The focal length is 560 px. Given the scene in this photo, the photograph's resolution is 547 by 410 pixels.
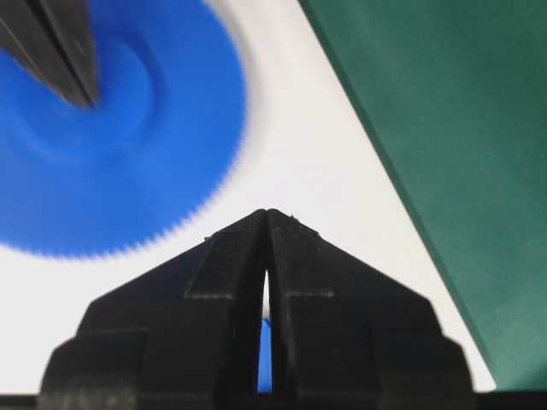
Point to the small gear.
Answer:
(264, 358)

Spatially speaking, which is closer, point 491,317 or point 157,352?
point 157,352

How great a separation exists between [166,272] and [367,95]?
232 mm

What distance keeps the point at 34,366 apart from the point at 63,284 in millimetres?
42

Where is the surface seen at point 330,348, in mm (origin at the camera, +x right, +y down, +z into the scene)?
(8, 17, 72)

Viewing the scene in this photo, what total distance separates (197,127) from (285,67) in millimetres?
59

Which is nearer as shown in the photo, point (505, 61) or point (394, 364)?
point (394, 364)

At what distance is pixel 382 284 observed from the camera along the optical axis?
0.293ft

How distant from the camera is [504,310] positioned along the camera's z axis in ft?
0.984

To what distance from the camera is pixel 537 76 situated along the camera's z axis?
0.288 m

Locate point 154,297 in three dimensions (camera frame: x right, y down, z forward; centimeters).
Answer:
(-1.8, 1.3, 8.4)

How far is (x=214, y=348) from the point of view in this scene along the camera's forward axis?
7.1 cm

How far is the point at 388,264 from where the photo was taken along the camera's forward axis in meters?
0.300

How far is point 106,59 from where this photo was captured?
0.275 m

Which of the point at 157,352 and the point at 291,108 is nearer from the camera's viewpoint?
the point at 157,352

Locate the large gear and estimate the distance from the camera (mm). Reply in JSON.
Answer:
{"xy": [111, 163], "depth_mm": 273}

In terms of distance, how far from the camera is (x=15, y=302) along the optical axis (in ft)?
0.884

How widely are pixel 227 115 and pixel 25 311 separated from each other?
13.9 centimetres

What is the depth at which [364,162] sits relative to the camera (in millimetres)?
302
